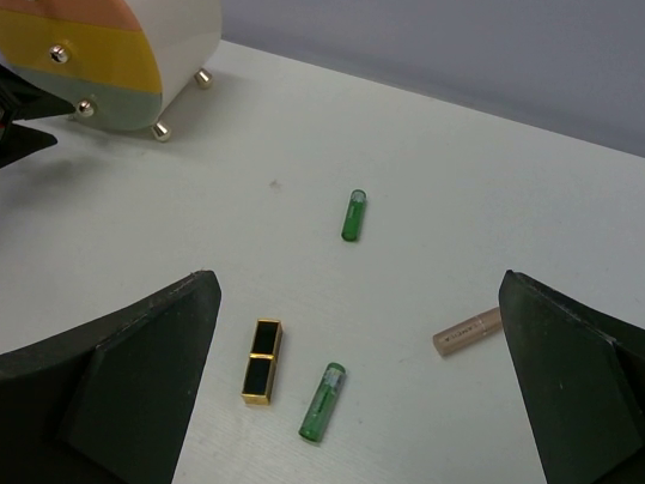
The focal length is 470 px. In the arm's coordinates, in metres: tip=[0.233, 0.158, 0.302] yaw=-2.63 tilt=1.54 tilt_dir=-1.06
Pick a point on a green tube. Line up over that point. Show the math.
Green tube: pixel (324, 401)
Where the gripper would land: (354, 477)
Error right in the image ~ -0.027 m
Error up in the image ~ 0.056 m
Image right, in the arm's axes = (cos(yaw), sin(yaw)) = (cos(-2.63), sin(-2.63)) = (-0.872, -0.490)
Image up, in the arm's axes = (-sin(yaw), cos(yaw)) = (0.490, -0.872)
Move = error right * image right + error up * image up = -0.027 * (-0.872, -0.490) + 0.056 * (0.490, -0.872) = (0.051, -0.036) m
Goal = tip + move = (0.233, 0.158) + (0.051, -0.036) = (0.284, 0.122) m
Length of the move = sqrt(0.051**2 + (-0.036)**2) = 0.062 m
Already lined up (within 0.02 m)? 0.062 >= 0.02, so no
